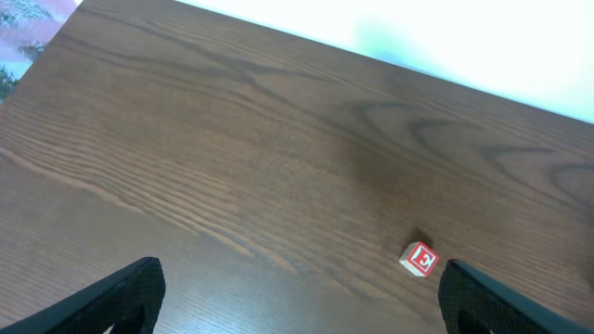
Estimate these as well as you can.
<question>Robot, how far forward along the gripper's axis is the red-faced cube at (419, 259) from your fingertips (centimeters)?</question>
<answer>about 20.5 cm</answer>
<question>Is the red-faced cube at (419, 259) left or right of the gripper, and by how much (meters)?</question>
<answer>0.145 m right</answer>
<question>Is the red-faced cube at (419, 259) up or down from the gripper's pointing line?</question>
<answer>down</answer>
